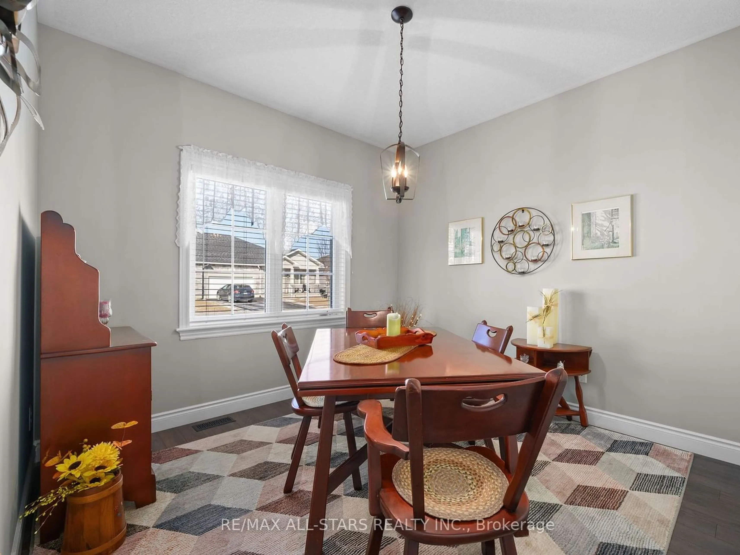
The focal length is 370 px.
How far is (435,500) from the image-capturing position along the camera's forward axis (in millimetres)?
1088

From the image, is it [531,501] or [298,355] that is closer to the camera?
[531,501]

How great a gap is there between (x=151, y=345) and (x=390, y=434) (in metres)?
1.31

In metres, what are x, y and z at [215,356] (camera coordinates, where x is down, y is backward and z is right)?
(0.66, -3.20, -1.28)

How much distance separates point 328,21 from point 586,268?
2.61m

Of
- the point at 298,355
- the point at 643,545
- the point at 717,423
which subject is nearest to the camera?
the point at 643,545

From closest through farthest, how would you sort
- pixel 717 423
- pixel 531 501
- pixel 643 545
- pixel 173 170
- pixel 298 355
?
pixel 643 545
pixel 531 501
pixel 717 423
pixel 173 170
pixel 298 355

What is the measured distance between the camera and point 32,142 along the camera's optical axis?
2123mm

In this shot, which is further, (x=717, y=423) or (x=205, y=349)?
(x=205, y=349)

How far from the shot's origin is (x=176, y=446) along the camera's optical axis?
2569 mm

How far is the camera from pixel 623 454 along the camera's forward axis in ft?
7.82

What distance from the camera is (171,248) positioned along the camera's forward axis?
2.98m

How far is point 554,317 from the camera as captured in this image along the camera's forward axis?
2909mm

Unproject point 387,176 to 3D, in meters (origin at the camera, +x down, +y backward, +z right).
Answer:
(-0.62, -2.30, 0.11)

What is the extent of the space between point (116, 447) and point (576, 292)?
10.4 ft

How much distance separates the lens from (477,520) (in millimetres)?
1011

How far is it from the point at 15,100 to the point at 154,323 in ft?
5.56

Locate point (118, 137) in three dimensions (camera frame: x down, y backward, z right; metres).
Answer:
(-0.98, -2.73, -1.77)

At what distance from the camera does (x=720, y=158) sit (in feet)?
7.65

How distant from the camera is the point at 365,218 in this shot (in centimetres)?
429

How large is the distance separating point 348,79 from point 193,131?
132 centimetres

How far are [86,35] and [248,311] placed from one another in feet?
7.36

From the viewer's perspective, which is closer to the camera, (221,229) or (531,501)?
(531,501)
